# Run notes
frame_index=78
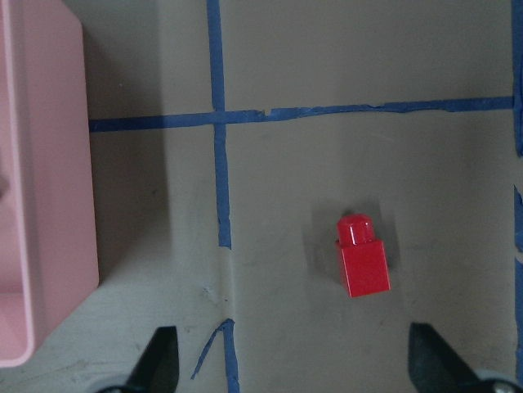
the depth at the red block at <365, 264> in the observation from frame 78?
27.9 centimetres
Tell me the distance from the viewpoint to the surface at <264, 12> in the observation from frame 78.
29.5 centimetres
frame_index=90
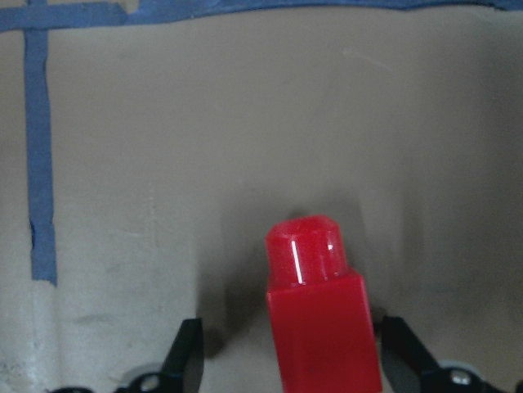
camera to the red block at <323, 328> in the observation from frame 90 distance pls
12.0 centimetres
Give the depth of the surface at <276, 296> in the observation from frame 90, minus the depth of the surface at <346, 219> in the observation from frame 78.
-16.5 centimetres
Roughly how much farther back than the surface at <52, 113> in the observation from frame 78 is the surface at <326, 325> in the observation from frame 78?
6.6 centimetres
